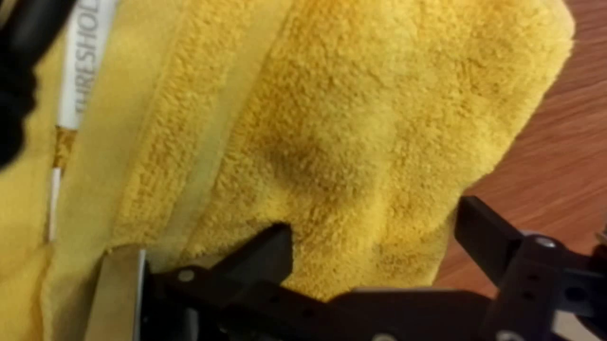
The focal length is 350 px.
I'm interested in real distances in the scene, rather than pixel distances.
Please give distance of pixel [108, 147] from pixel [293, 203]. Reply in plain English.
Going straight from pixel [108, 147] to pixel [293, 203] covers 6.5 centimetres.

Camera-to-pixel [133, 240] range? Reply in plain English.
Pixel [133, 240] lies at roughly 11.7 centimetres from the camera.

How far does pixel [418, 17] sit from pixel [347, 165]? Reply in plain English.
As the crow flies, pixel [347, 165] to pixel [418, 17] is 5.4 centimetres.

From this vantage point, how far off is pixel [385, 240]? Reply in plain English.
Seen from the camera, pixel [385, 240] lies at a depth of 14.2 centimetres.

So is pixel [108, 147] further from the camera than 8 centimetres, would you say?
Yes

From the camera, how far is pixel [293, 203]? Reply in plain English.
Pixel [293, 203] has a depth from the camera of 13.3 centimetres.

